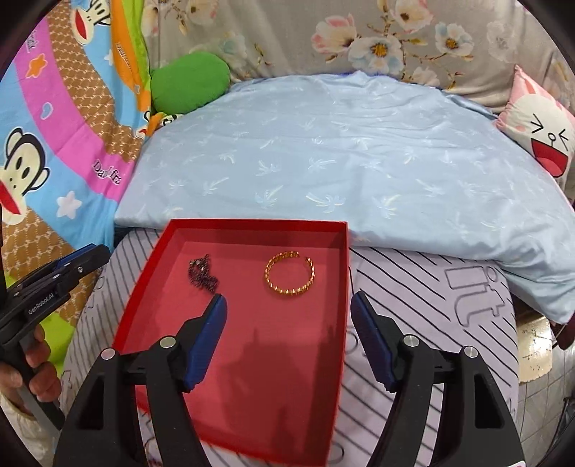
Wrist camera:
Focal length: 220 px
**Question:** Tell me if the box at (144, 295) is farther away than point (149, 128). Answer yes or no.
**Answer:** no

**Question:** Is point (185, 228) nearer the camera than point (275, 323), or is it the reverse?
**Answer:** point (275, 323)

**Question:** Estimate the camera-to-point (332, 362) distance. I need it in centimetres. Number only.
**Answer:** 19.1

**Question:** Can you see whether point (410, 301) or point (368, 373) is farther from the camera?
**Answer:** point (410, 301)

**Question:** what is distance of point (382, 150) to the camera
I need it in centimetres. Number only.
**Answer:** 35.0

